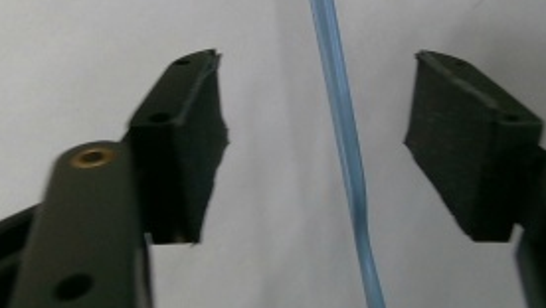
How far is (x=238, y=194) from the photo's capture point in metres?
0.21

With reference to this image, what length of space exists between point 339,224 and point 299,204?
0.069 feet

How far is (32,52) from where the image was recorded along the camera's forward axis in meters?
0.23

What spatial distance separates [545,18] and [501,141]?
0.26 meters

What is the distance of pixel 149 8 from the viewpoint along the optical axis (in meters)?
0.25

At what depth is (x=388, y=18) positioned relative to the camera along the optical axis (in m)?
0.27

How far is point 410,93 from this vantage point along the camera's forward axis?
24.1 centimetres

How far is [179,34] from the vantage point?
248 millimetres

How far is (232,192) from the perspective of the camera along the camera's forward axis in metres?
0.21

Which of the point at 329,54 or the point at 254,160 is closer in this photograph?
the point at 254,160

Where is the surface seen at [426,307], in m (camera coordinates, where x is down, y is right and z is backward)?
(0.068, 0.068, -0.192)

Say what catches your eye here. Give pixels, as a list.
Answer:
- blue wire (339,115)

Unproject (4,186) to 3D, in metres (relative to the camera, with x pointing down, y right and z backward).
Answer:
(0.015, -0.122, -0.201)

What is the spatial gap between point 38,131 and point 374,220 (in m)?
0.17

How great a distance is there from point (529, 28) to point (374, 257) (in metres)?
0.19

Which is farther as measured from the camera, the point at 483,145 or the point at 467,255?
the point at 467,255

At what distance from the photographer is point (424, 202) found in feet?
0.70

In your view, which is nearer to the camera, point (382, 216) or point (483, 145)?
point (483, 145)
